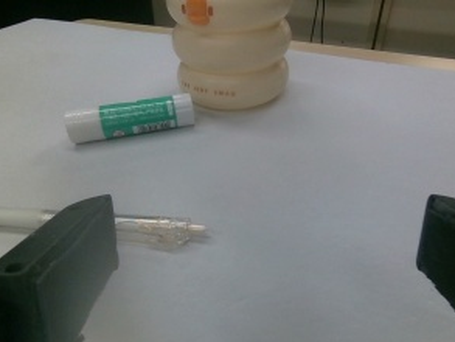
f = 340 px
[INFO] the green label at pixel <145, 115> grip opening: 2.3cm
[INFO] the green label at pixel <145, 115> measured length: 5.5cm
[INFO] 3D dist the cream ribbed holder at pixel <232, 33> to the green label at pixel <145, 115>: 8.9cm
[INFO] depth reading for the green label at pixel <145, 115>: 25.7cm
